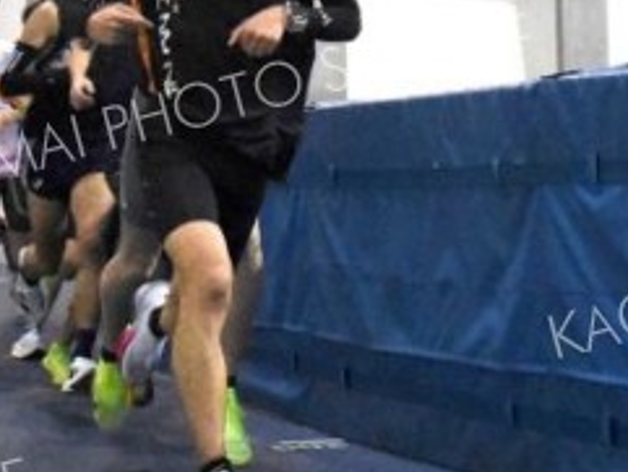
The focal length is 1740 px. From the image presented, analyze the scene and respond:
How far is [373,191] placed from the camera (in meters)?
6.35

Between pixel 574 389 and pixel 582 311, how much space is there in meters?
0.23

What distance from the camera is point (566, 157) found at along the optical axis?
208 inches

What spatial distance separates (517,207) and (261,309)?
6.33 feet

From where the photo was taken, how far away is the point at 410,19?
81.2 feet

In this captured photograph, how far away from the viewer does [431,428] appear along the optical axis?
232 inches

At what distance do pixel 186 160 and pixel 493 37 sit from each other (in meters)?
21.9

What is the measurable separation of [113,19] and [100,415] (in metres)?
1.56

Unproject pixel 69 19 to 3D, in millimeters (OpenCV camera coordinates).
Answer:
(-913, -806, 6414)

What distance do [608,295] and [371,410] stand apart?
1.38 metres

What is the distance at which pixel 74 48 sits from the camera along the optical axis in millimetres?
6950

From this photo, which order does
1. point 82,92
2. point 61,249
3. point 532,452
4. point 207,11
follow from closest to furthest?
point 207,11
point 532,452
point 82,92
point 61,249

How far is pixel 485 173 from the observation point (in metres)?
5.66

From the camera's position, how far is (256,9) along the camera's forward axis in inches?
181

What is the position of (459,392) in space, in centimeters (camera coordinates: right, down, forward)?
(47, 51, 574)

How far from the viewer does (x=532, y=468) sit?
213 inches

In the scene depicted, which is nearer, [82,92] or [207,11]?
[207,11]

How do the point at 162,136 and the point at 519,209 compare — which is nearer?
the point at 162,136

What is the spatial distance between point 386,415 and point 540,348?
905 mm

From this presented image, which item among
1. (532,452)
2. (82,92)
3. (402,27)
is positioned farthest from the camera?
(402,27)

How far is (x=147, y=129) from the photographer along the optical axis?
468 centimetres

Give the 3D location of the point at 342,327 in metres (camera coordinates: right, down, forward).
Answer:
(0.11, 0.34, 6.53)

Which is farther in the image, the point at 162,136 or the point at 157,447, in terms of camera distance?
the point at 157,447
